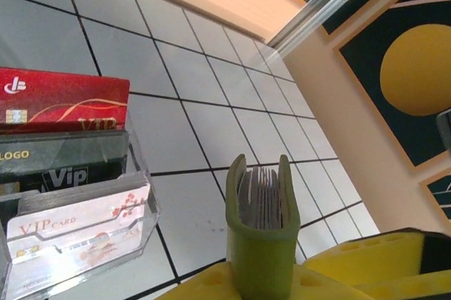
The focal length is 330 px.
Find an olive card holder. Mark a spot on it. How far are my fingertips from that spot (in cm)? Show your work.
Where the fingertips would meet: pixel (249, 285), depth ≈ 9.4 cm
Olive card holder: pixel (262, 250), depth ≈ 6.6 cm
Forward = object depth - fingertip depth = 6.6 - 9.4 = -2.8 cm
Right of the fingertips ≈ 0.2 cm
Down from the fingertips ≈ -1.7 cm
Straight-line distance = √(forward² + right² + down²) = √((-2.8)² + 0.2² + (-1.7)²) = 3.3 cm
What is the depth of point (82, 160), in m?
0.217
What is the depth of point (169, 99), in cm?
39.9
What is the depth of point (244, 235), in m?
0.067
